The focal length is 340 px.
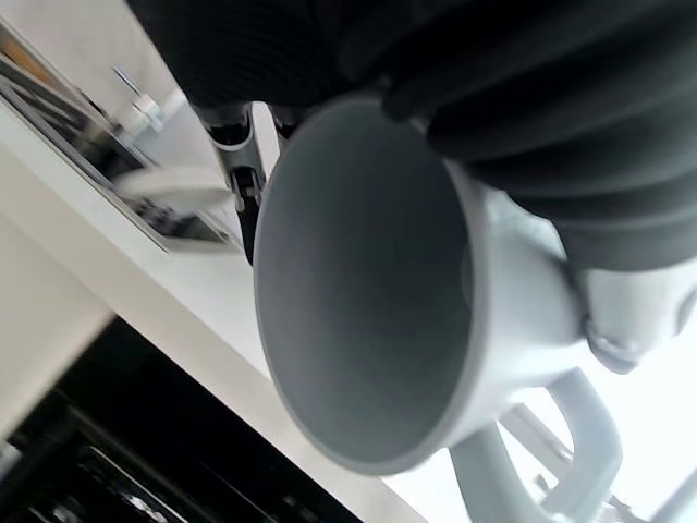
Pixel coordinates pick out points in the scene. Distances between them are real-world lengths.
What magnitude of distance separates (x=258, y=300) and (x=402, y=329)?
0.056m

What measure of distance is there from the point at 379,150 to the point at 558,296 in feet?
0.210

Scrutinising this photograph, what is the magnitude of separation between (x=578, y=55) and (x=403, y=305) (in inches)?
4.14

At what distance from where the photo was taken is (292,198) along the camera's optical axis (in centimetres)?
11.1

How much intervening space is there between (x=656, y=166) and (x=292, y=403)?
0.105 metres

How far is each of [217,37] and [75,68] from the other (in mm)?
1087

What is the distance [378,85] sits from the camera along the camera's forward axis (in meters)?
0.063

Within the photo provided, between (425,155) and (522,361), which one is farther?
(425,155)

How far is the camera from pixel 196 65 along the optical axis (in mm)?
75

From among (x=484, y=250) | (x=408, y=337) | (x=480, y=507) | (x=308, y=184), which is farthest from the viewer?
(x=408, y=337)

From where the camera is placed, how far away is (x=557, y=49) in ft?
0.134

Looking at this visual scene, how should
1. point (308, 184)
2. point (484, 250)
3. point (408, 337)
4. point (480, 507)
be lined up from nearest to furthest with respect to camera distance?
1. point (484, 250)
2. point (480, 507)
3. point (308, 184)
4. point (408, 337)

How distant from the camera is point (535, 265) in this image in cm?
7.2

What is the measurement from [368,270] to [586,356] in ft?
0.256

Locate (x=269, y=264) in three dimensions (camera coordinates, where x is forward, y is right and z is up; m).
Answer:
(0.118, -0.030, 0.006)

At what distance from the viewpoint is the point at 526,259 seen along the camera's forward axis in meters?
0.070

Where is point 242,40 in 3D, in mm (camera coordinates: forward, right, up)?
(67, -22, 47)

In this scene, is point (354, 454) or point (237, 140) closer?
point (354, 454)

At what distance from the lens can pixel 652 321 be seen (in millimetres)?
76

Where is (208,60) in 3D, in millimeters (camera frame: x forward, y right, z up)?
(73, -31, 47)

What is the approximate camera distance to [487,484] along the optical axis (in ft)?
0.289

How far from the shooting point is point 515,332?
0.233 ft

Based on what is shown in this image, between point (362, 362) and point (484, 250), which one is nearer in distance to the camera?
point (484, 250)
